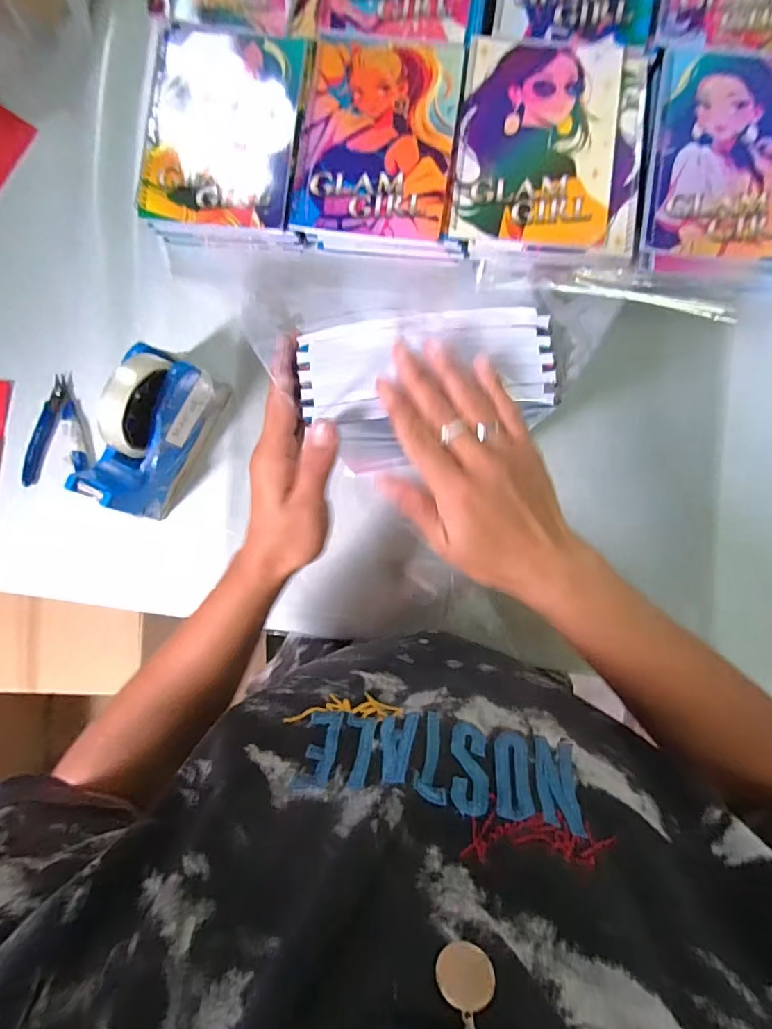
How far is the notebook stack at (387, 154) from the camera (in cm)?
47.7
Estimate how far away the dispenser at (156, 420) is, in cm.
44.5
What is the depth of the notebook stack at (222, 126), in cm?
49.0
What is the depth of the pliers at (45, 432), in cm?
50.2
